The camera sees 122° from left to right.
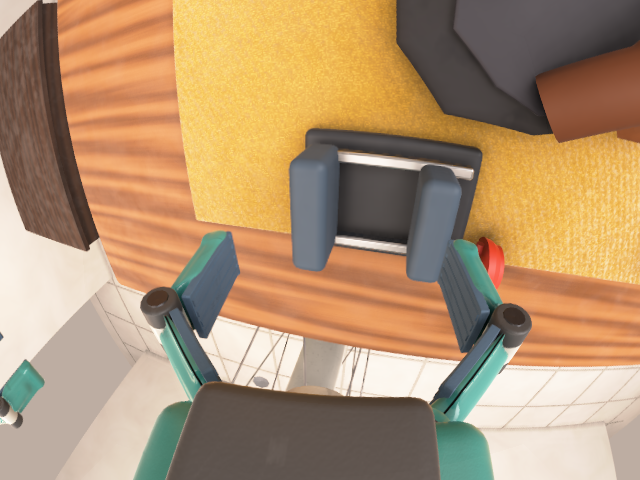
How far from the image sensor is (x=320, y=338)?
42.5 centimetres

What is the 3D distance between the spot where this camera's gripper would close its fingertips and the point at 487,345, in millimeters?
76

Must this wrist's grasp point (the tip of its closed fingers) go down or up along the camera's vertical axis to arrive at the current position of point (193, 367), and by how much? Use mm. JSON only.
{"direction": "down", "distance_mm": 28}

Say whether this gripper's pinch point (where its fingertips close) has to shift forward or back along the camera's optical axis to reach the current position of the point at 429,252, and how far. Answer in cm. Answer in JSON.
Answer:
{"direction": "forward", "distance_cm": 8.5}

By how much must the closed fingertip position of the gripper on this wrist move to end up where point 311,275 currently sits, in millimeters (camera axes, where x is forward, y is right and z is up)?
(230, -19, -36)

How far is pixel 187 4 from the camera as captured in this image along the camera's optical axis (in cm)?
21.9

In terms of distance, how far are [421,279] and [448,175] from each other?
0.283ft

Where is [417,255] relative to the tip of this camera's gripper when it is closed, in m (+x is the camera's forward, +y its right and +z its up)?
(0.090, 0.067, -0.005)

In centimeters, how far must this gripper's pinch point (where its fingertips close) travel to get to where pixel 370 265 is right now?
20.7

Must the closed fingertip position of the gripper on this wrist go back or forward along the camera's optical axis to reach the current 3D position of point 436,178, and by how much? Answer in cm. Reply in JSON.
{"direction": "forward", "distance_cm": 6.3}

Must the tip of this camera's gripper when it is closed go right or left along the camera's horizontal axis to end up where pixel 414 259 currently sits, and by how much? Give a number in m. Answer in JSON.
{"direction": "right", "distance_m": 0.066}

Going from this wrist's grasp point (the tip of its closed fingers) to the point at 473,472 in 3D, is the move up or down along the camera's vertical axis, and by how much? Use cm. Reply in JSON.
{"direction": "down", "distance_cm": 3.4}

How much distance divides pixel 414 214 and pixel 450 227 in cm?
3.6

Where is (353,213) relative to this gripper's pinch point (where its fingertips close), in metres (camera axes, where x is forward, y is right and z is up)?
(0.150, 0.023, 0.033)

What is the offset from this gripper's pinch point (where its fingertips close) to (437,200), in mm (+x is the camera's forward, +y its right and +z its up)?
(62, 73, 35)

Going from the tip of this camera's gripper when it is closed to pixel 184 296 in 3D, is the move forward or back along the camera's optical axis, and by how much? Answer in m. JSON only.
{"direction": "back", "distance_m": 0.038}

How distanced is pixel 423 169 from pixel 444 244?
61mm

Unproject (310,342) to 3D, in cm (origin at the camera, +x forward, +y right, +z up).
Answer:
(105.3, -3.4, -37.2)

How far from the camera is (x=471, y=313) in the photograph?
0.096 metres

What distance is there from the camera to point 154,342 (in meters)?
2.259
